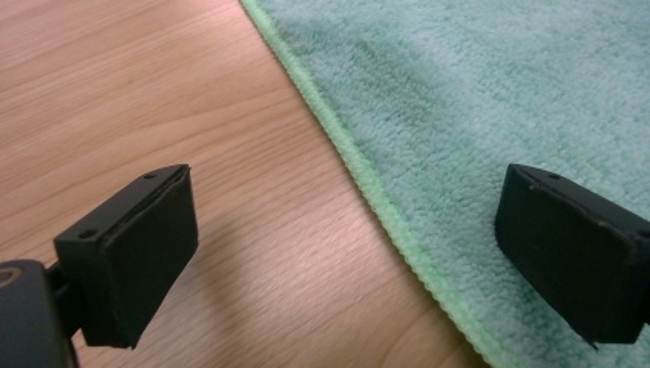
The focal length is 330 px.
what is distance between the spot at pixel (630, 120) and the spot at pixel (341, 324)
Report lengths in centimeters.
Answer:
10.8 cm
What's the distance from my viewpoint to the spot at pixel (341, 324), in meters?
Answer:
0.092 m
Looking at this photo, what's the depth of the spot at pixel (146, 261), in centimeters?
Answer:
6.9 cm
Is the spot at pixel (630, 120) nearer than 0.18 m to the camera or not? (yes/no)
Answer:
Yes
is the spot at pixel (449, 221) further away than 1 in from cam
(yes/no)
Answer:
Yes
